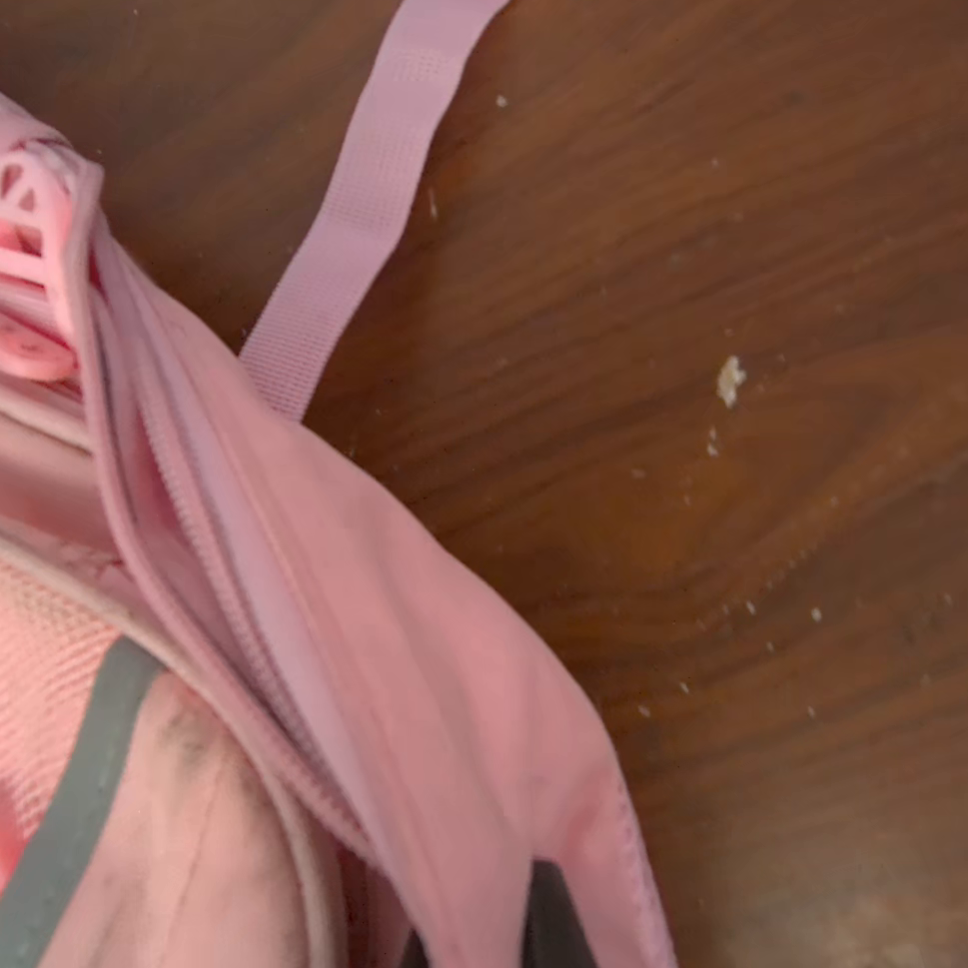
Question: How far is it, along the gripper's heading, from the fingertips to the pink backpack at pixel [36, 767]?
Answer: Roughly 0.015 meters.

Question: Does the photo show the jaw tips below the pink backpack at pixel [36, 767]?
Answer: Yes.

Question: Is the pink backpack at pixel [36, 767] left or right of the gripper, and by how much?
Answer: 0.064 meters to the left.

